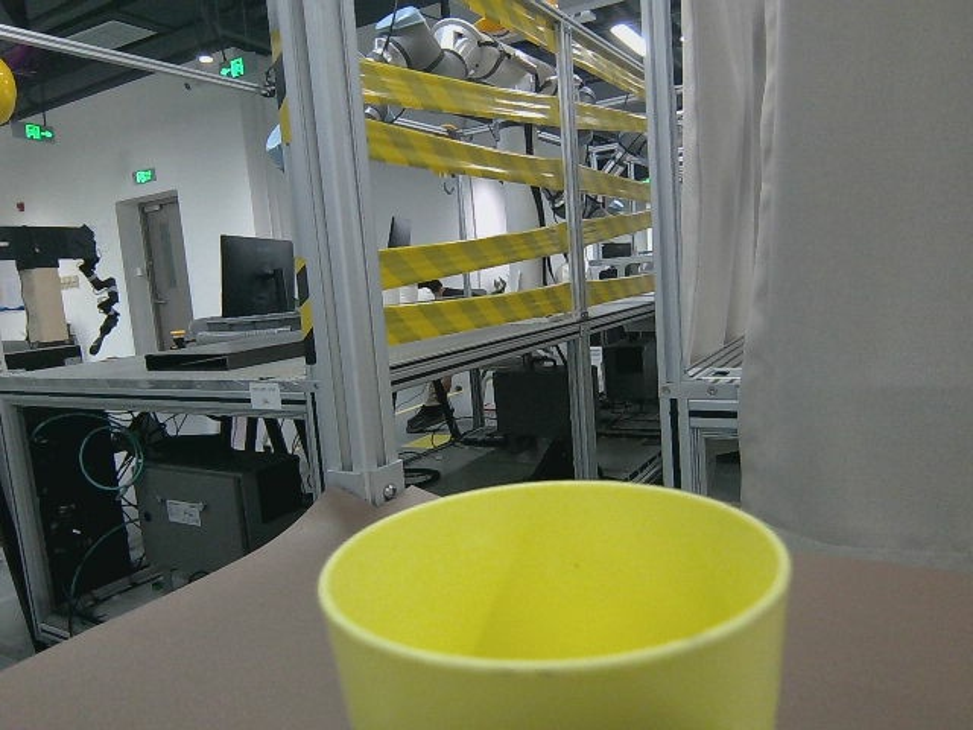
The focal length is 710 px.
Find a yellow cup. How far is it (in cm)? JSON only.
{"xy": [555, 604], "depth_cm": 15.6}
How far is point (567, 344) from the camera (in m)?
2.20
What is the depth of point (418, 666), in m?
0.09
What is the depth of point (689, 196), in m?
1.05
